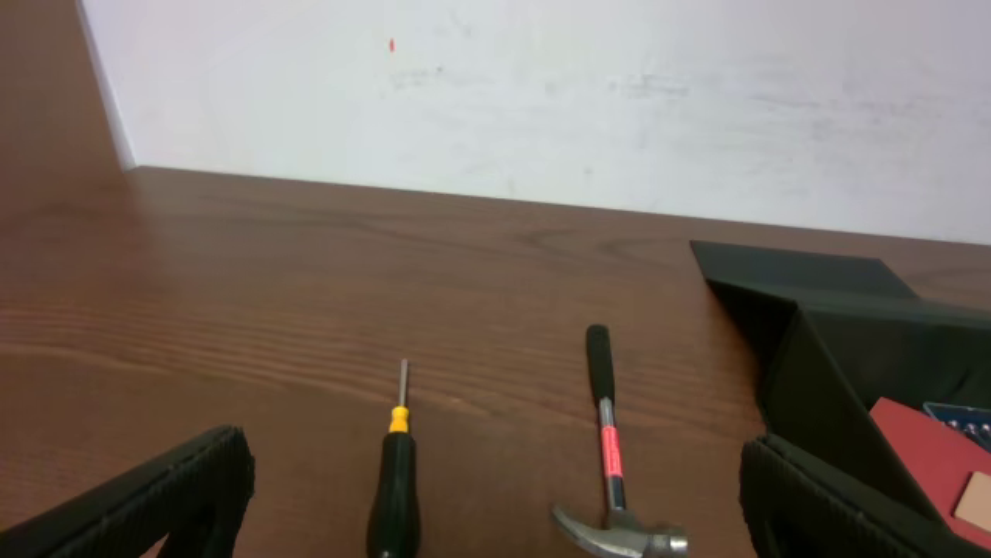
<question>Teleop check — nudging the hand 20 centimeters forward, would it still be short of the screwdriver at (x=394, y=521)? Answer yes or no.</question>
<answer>No</answer>
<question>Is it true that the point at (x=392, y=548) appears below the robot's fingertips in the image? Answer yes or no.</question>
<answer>Yes.</answer>
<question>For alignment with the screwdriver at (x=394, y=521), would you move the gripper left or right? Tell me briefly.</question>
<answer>My answer: left.</answer>
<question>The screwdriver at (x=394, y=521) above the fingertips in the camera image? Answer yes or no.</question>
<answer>No.</answer>
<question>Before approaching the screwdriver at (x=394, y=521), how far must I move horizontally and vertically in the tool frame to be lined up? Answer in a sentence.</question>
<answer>Move the gripper 5.0 centimeters to the left and 13.8 centimeters down.</answer>
